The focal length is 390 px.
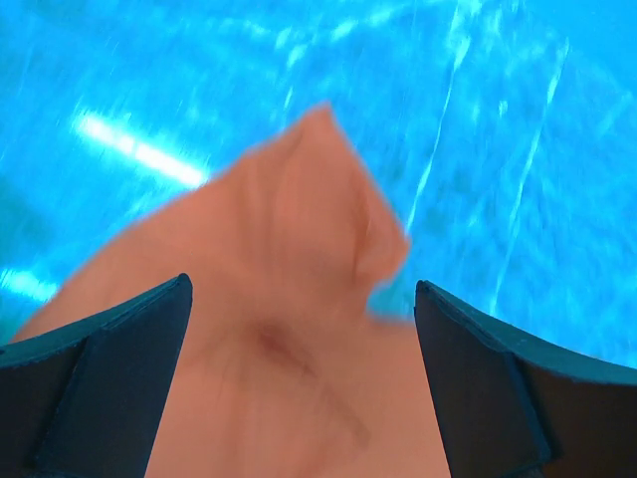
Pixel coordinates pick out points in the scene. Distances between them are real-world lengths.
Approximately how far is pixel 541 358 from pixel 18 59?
12.80 inches

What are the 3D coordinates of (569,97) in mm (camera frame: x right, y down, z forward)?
(239, -136, 363)

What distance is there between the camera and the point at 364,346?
330 mm

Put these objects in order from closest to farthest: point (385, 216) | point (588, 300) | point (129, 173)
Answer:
point (129, 173)
point (385, 216)
point (588, 300)

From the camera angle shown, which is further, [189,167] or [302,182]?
[302,182]

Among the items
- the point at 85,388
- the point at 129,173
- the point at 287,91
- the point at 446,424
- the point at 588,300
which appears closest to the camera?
the point at 85,388

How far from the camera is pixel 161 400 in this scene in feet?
0.405

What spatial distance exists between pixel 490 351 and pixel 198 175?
0.805ft

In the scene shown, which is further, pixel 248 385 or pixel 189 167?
pixel 248 385

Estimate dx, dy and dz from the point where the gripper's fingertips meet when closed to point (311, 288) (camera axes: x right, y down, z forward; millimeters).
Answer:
(1, 20, 164)

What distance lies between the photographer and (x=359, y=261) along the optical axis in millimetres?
322

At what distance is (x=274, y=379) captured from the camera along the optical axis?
31.1 centimetres

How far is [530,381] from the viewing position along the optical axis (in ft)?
0.225

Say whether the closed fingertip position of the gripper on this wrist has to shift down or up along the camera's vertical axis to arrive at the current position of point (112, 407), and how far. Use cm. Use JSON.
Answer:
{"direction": "down", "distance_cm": 2.3}

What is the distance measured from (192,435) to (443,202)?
0.279 metres

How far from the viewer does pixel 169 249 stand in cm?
28.2

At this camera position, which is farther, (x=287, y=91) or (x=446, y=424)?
(x=287, y=91)

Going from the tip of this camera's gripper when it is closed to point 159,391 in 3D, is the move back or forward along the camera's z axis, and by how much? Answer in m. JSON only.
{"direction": "back", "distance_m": 0.028}

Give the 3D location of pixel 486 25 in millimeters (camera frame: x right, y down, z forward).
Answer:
(147, -187, 334)

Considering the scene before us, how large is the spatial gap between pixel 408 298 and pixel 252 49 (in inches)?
9.25

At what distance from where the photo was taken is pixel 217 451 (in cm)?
30.4

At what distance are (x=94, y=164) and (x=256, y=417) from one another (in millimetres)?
225

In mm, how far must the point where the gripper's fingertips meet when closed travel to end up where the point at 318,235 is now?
163

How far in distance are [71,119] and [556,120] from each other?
405 mm

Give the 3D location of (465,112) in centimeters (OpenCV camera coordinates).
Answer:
(12.9, -11.2, 33.6)

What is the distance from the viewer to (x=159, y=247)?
0.280 meters

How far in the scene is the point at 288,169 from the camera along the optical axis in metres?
0.300
